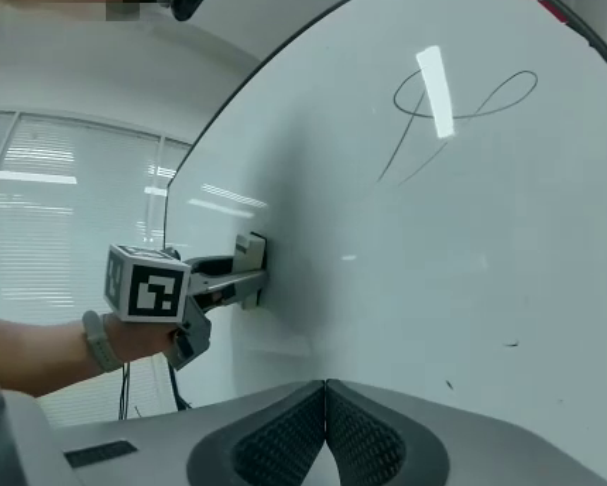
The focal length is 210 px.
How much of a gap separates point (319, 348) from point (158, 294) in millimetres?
187

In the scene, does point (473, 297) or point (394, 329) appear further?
point (394, 329)

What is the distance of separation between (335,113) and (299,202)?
0.130 metres

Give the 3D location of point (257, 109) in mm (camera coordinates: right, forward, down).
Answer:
(-98, 412, -274)

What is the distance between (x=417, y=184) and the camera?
18.5 cm

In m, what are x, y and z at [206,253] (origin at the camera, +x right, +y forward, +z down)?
(-0.230, 0.494, 0.022)

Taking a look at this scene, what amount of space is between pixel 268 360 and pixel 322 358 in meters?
0.113

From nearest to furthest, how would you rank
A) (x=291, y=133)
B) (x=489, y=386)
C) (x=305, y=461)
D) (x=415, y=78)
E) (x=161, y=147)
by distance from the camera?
1. (x=305, y=461)
2. (x=489, y=386)
3. (x=415, y=78)
4. (x=291, y=133)
5. (x=161, y=147)

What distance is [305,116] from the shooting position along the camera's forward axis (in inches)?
12.07

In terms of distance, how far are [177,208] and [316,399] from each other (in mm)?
824

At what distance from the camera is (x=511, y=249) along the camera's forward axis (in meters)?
0.122

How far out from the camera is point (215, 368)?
436 millimetres

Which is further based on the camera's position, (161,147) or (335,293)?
(161,147)

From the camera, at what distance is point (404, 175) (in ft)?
0.639

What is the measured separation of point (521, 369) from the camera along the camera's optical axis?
97mm

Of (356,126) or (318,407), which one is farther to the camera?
(356,126)

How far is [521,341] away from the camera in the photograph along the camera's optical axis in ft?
0.340

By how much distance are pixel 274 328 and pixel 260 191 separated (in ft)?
0.728

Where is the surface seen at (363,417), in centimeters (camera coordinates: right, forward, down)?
(2.1, 6.2, 6.5)

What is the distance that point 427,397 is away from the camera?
14.5 cm

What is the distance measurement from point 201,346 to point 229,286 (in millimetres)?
95

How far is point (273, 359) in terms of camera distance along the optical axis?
0.296 metres

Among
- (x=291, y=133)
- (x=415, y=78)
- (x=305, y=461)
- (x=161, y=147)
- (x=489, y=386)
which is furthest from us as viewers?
(x=161, y=147)
